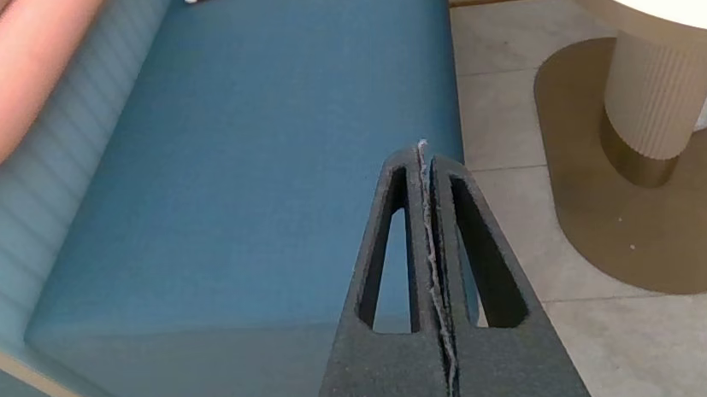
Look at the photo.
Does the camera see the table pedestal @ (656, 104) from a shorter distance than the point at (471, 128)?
Yep.
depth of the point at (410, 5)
35.9 inches.
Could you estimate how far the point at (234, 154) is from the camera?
30.6 inches.
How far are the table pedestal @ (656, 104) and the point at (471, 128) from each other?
19.1 inches.
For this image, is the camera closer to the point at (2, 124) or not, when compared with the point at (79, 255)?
Yep.
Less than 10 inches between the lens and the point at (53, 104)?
Nope.
